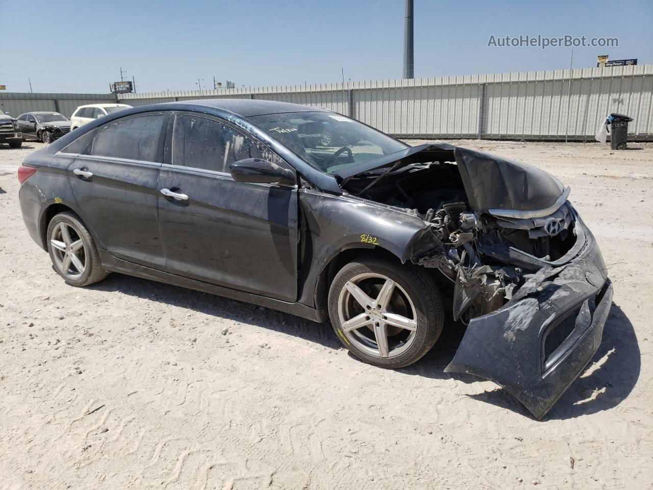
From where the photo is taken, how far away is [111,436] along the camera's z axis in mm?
2793

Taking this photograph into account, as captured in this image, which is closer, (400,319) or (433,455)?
(433,455)

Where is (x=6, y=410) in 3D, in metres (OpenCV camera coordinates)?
(-1.87, 0.97, 3.04)

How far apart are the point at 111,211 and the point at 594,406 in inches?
150

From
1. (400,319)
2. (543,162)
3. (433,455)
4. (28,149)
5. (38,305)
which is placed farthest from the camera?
(28,149)

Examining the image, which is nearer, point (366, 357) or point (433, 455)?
point (433, 455)

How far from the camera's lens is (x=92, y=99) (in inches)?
1414

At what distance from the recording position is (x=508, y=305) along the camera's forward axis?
2943 millimetres

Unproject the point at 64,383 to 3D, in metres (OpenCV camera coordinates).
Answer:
(-1.67, 0.88, 3.33)

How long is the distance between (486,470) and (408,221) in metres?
1.40

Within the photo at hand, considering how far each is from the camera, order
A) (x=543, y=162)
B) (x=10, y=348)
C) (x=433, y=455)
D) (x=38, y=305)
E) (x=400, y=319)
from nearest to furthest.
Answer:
1. (x=433, y=455)
2. (x=400, y=319)
3. (x=10, y=348)
4. (x=38, y=305)
5. (x=543, y=162)

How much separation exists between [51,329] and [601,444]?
3856 millimetres

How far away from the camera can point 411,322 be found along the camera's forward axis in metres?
3.19

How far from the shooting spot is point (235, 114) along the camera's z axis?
153 inches

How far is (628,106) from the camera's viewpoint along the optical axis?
1808 cm

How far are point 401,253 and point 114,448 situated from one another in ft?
6.09

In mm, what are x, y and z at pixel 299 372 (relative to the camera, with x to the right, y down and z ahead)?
(-175, 834, 3396)

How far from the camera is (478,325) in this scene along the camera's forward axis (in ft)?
9.65

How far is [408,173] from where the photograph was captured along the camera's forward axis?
161 inches

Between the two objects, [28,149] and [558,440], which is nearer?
[558,440]

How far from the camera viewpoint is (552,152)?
1659 centimetres

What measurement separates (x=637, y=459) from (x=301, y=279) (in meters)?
2.12

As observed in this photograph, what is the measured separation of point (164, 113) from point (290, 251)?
171cm
